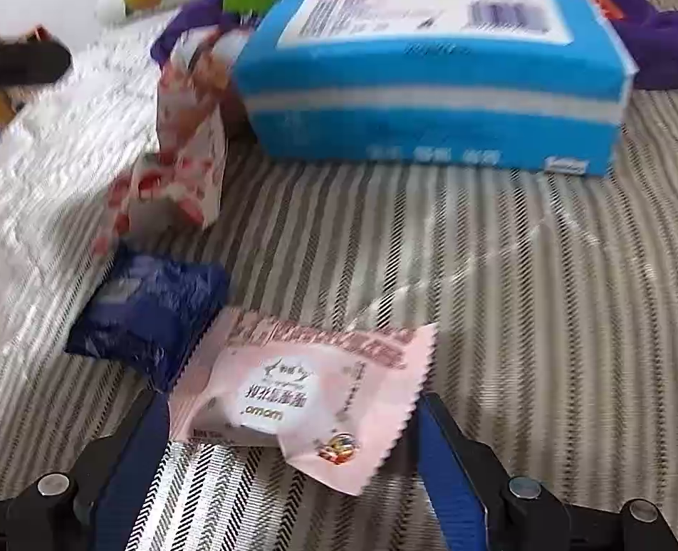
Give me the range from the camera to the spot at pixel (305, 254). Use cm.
approximately 16.6 cm
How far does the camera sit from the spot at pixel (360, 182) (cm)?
approximately 18.1 cm
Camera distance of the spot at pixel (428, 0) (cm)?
approximately 15.6 cm
